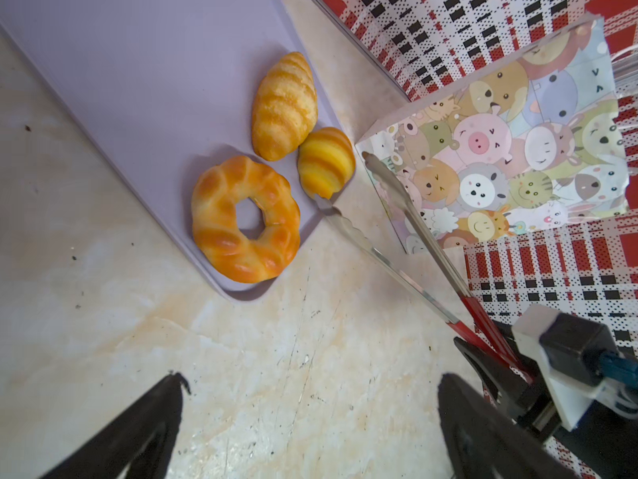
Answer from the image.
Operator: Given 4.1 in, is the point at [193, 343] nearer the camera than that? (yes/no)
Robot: no
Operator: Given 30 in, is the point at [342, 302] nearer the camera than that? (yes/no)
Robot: yes
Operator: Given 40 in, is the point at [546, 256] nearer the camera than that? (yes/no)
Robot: yes
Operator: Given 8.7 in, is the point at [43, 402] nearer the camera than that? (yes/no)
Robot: yes
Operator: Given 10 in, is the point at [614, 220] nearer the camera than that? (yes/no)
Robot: no
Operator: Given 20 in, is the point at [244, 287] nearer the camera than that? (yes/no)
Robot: yes
